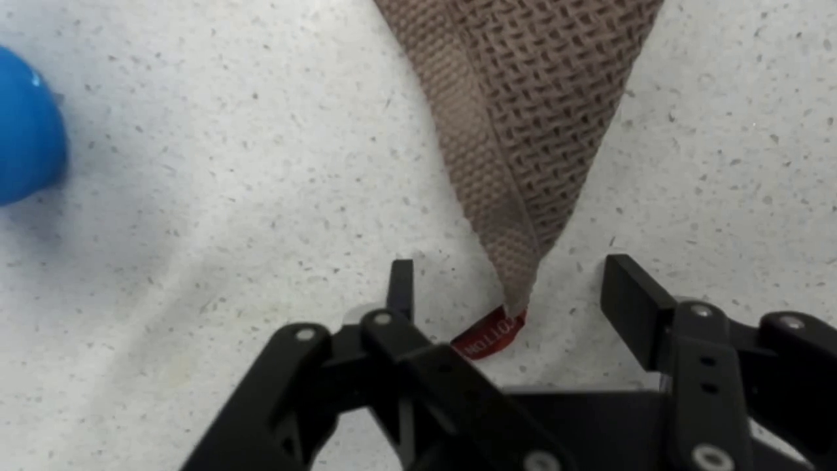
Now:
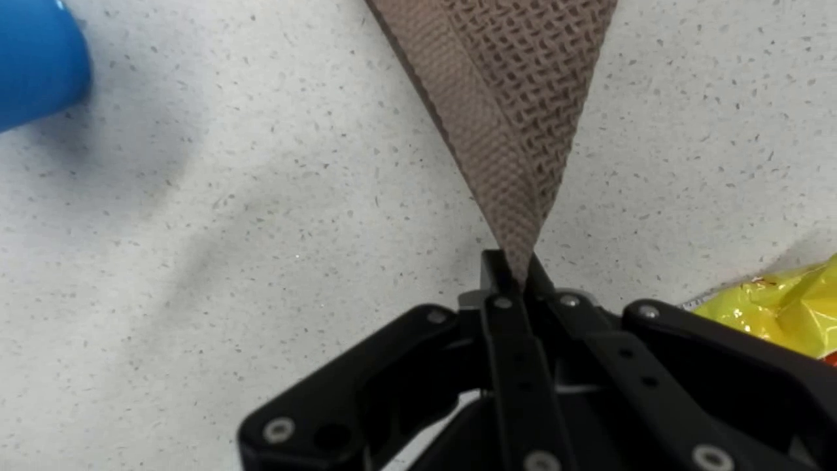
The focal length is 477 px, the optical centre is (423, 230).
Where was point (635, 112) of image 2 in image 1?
[736, 223]
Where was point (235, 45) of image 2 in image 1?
[232, 127]
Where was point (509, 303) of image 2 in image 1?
on the gripper
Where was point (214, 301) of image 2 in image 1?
[198, 417]
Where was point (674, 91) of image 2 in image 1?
[791, 198]
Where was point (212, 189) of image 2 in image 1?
[200, 290]
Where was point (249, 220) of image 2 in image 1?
[242, 327]
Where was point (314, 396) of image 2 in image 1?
on the gripper
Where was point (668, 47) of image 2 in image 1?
[785, 143]
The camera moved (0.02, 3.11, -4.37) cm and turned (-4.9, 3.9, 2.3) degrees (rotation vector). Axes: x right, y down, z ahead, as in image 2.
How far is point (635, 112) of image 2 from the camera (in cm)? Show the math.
In image 1: (736, 223)
Lens distortion: small
Without the rotation = (736, 223) rotated by (4.9, -3.9, -2.3) degrees = (692, 172)
Parallax in y = 172 - 112 = 60 px
Pixels from centre = 172 - 230 = -58 px
Depth = (focal length * move down - pixels from centre * move ahead) / parallax = (477 * 3.11 - (-58) * (-4.37)) / 60 = (1483.47 - 253.46) / 60 = 1230.01 / 60 = 20.5 cm
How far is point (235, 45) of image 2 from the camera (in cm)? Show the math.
In image 1: (232, 127)
Lens distortion: small
Without the rotation = (232, 127) rotated by (4.9, -3.9, -2.3) degrees = (183, 88)
Parallax in x = 183 - 235 = -52 px
Pixels from centre = 183 - 423 = -240 px
Depth = (focal length * move right - pixels from centre * move ahead) / parallax = (477 * 0.02 - (-240) * (-4.37)) / (-52) = (9.54 - 1048.8) / (-52) = -1039.26 / (-52) = 20.0 cm
